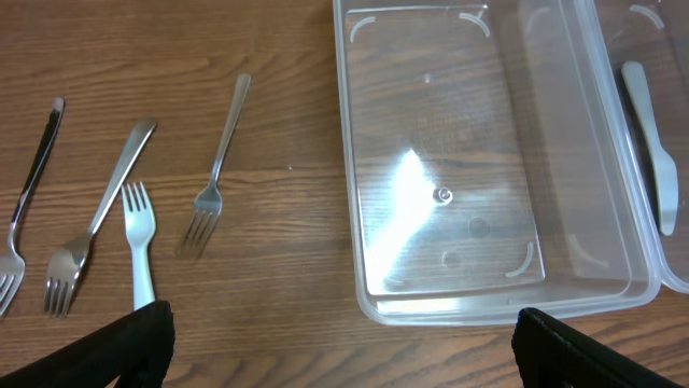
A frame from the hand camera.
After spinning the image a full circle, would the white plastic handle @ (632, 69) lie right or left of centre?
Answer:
Right.
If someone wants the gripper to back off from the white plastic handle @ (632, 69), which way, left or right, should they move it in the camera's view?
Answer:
Left.
